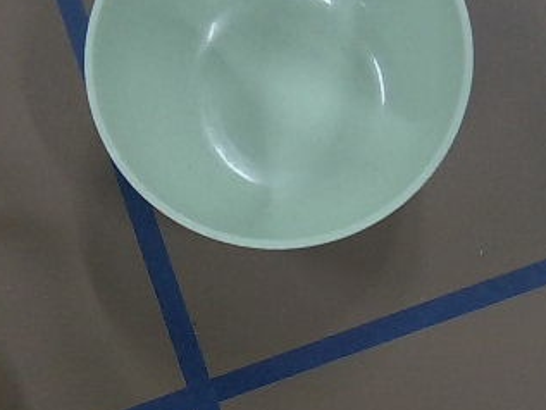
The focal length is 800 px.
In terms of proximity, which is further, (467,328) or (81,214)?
(81,214)

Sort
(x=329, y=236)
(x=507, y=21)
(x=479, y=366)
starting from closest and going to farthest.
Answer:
(x=329, y=236), (x=479, y=366), (x=507, y=21)

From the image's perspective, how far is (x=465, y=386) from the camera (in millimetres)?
311

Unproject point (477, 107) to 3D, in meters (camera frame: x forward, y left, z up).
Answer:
(0.330, -0.084, 0.040)

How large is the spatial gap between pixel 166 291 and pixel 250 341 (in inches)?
1.58

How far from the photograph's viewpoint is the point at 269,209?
0.31 m

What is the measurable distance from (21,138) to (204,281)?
98 millimetres

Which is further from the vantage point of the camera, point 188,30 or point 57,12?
point 57,12

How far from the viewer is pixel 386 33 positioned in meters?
0.31

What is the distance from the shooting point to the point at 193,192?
0.985 ft

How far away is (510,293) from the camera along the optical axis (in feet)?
1.04

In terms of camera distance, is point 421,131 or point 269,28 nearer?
point 421,131

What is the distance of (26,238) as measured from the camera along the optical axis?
336 millimetres

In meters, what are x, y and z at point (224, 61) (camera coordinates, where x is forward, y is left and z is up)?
(0.327, 0.019, 0.057)

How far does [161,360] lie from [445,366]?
115 millimetres

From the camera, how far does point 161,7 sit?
12.18 inches

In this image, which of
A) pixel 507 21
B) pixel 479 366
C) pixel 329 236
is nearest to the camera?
pixel 329 236

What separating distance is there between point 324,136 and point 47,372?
0.484 ft

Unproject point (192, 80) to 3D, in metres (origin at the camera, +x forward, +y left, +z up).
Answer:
(0.325, 0.032, 0.049)

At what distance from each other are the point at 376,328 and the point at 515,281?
0.194 ft

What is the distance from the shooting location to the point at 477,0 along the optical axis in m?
0.34

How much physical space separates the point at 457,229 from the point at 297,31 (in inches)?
4.02

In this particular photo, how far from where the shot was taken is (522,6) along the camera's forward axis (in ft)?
1.10
